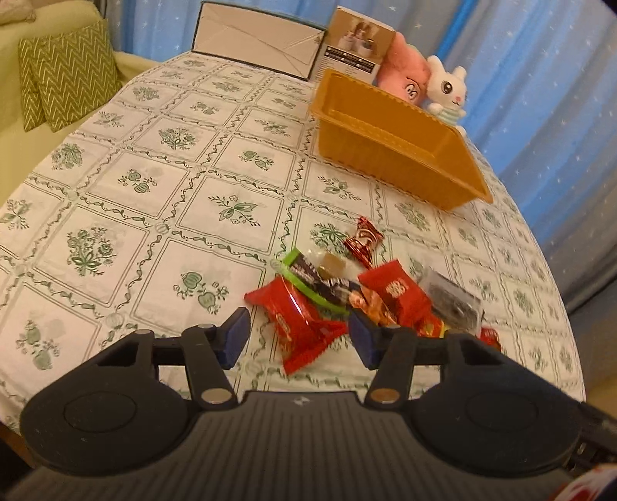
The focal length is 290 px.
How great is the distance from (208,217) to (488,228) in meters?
0.425

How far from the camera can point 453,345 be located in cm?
7.8

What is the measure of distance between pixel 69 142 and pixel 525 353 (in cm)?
61.0

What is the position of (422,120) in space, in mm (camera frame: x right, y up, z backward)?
(218, 224, -454)

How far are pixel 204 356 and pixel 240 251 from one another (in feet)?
0.529

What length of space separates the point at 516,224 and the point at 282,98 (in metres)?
0.517

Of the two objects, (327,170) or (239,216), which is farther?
(327,170)

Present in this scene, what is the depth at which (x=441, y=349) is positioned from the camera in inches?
3.21

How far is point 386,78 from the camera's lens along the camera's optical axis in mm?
553

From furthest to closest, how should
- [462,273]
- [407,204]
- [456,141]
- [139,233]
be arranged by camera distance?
1. [456,141]
2. [407,204]
3. [462,273]
4. [139,233]

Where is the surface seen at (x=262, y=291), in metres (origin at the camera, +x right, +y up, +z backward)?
(-0.027, -0.033, -0.198)

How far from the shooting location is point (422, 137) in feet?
1.547

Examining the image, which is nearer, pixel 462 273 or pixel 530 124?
pixel 462 273

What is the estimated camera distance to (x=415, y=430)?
4.7cm

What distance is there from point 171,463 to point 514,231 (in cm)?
59.9

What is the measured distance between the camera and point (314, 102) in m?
0.316

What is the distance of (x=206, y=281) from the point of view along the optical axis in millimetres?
207

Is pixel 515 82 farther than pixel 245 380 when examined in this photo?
Yes

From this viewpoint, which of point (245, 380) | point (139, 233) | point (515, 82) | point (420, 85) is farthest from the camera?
point (515, 82)

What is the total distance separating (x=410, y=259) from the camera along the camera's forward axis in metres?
0.294

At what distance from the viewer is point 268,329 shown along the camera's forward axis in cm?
19.9

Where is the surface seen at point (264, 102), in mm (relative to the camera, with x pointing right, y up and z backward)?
(-58, 223, -413)

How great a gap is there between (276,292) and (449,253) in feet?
0.802
